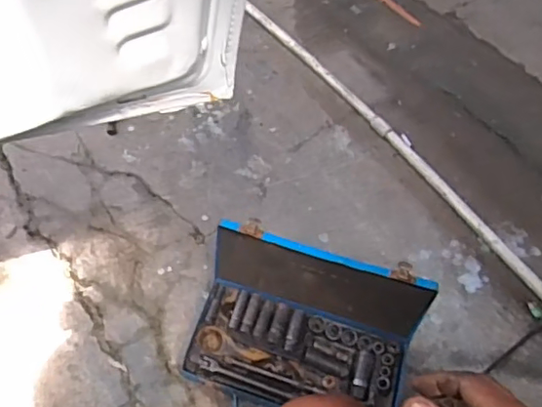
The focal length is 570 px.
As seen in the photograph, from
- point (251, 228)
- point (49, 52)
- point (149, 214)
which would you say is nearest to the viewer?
point (49, 52)

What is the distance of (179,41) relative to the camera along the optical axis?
1.184 feet

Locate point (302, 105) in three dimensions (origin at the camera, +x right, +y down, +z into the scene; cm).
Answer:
(6.3, -19.6, 113.5)

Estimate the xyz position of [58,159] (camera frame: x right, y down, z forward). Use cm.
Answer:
(-39.3, -8.2, 102.8)

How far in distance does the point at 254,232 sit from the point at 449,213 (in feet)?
1.362

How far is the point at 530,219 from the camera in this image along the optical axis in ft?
3.333

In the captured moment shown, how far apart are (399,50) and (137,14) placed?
3.182ft

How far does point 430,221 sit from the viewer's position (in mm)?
987

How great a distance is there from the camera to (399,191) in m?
1.023

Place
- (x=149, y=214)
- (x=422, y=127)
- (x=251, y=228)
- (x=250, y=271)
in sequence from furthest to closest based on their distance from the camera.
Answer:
(x=422, y=127)
(x=149, y=214)
(x=250, y=271)
(x=251, y=228)

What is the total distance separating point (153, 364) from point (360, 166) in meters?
0.510

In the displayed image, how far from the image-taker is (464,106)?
44.88 inches

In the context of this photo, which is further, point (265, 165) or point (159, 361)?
point (265, 165)

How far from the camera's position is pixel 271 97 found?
1.138 meters

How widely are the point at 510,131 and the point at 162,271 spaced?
708mm

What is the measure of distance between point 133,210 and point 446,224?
545 millimetres

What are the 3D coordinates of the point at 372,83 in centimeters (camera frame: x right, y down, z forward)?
(21.1, -25.0, 118.1)

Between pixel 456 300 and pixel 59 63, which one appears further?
pixel 456 300

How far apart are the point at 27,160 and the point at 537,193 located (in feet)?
3.048

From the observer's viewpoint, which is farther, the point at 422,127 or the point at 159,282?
the point at 422,127

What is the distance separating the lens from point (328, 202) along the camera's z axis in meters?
1.015

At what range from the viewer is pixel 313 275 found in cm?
79.0

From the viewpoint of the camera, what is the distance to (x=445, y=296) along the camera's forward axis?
91.2cm
